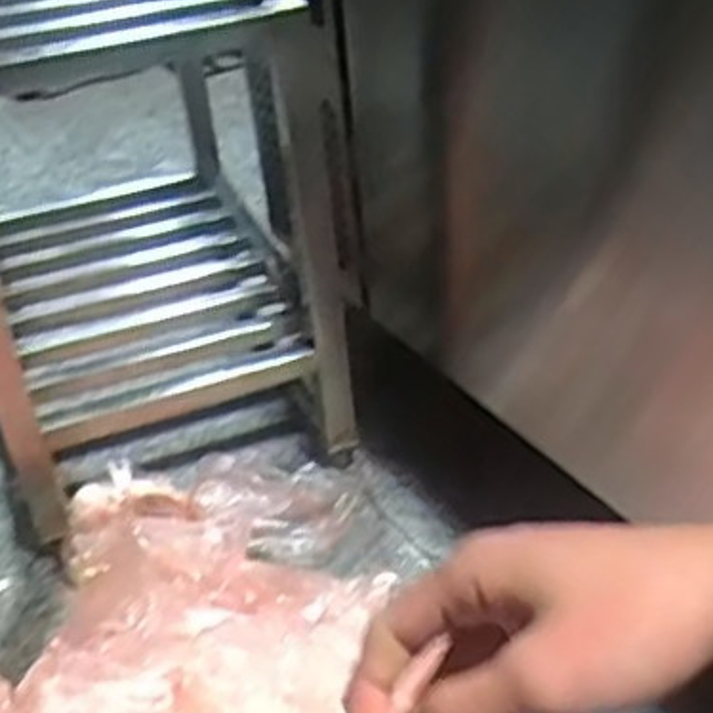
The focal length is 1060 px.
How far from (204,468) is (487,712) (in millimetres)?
1012

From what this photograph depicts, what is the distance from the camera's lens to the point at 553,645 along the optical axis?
35.1 cm

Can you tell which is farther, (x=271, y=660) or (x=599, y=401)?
(x=599, y=401)

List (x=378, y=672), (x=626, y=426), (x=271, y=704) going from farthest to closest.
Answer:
(x=626, y=426), (x=271, y=704), (x=378, y=672)

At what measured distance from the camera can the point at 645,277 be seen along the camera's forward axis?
114.0 centimetres

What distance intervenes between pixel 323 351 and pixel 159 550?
1.073ft

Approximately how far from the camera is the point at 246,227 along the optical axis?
157.6cm

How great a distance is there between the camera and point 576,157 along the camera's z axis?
49.68 inches

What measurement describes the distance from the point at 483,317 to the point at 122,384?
52.2 cm

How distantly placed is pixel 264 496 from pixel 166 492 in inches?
4.56

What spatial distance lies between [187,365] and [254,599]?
0.51 meters

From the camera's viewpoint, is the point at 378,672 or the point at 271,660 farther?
the point at 271,660

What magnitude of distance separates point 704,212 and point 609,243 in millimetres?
165

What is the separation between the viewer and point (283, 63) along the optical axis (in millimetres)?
1093

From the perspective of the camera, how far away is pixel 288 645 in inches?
34.87

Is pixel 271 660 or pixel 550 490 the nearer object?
pixel 271 660

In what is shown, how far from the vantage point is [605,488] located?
133.8 centimetres

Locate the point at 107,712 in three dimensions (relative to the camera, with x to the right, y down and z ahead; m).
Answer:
(-0.182, 0.261, 0.778)

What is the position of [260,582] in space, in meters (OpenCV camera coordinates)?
(-0.101, 0.237, 1.114)

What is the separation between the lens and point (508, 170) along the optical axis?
54.53 inches

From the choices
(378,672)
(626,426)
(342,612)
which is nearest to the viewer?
(378,672)

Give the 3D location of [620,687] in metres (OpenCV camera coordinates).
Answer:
(0.087, 0.109, 0.346)

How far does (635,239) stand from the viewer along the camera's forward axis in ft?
3.71
